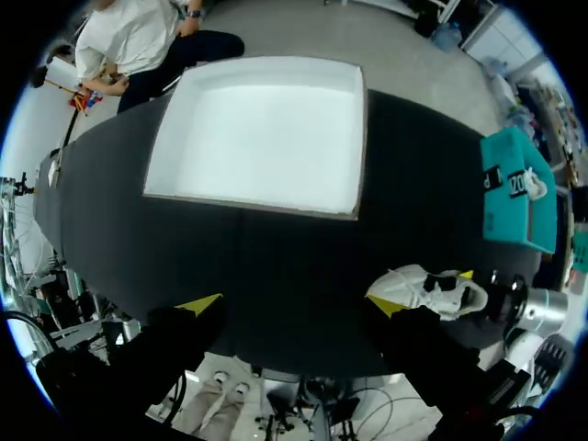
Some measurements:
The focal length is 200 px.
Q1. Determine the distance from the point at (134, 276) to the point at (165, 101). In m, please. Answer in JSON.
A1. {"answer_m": 0.505}

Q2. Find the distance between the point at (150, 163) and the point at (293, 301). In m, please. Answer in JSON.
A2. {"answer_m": 0.393}

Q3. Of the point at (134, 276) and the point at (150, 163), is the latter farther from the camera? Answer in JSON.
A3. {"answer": false}

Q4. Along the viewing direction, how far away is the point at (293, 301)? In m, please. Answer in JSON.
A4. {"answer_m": 0.371}

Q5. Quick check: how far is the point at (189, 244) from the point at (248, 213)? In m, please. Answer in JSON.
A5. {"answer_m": 0.156}

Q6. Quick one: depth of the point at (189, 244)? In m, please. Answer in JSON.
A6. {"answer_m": 0.382}

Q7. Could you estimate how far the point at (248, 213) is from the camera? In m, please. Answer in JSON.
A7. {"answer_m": 0.370}

